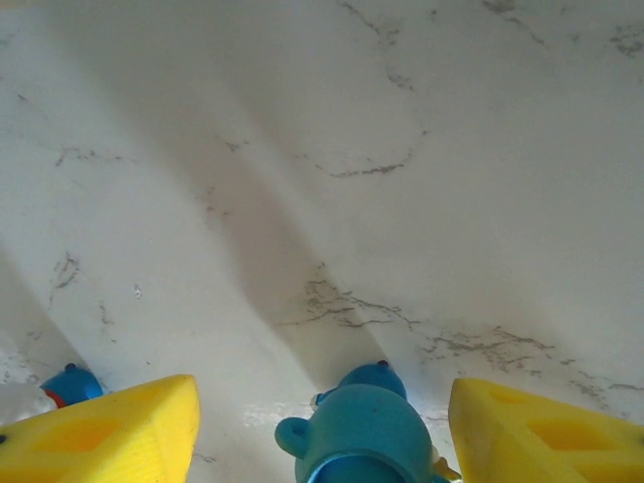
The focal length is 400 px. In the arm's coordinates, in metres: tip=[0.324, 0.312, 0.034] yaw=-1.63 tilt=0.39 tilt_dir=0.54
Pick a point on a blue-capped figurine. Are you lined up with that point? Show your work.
Blue-capped figurine: pixel (354, 423)
Spot straight below the gripper: (324, 397)
Gap right in the image ≈ 0.010 m
Gap up in the image ≈ 0.004 m
Image right, in the arm's axes = (cos(yaw), sin(yaw)) = (cos(-1.63), sin(-1.63)) = (-0.059, -0.998)
Image up, in the arm's axes = (-sin(yaw), cos(yaw)) = (0.998, -0.059)
Move = gap right × image right + gap up × image up = 0.010 × (-0.059, -0.998) + 0.004 × (0.998, -0.059) = (0.003, -0.010) m
Goal = tip + move = (0.324, 0.312) + (0.003, -0.010) = (0.327, 0.302) m
Length of the move = √(0.003² + (-0.010)²) = 0.010 m
Lined up (within 0.02 m)? 0.010 < 0.02, so yes
